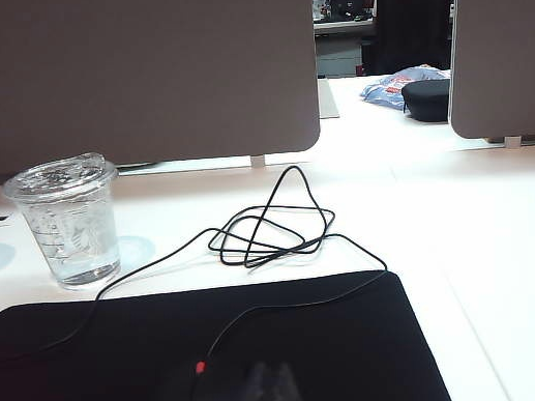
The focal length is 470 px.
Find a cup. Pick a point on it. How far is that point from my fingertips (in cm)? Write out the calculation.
Where the fingertips would meet: pixel (274, 385), depth ≈ 9.6 cm
Cup: pixel (62, 197), depth ≈ 41.2 cm
Forward = object depth - fingertip depth = 41.2 - 9.6 = 31.6 cm
Right of the fingertips ≈ -21.4 cm
Down from the fingertips ≈ -4.1 cm
Distance = √(forward² + right² + down²) = √(31.6² + (-21.4)² + (-4.1)²) = 38.4 cm
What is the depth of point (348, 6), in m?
3.580
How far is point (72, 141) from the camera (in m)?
0.711
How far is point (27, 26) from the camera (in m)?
0.630
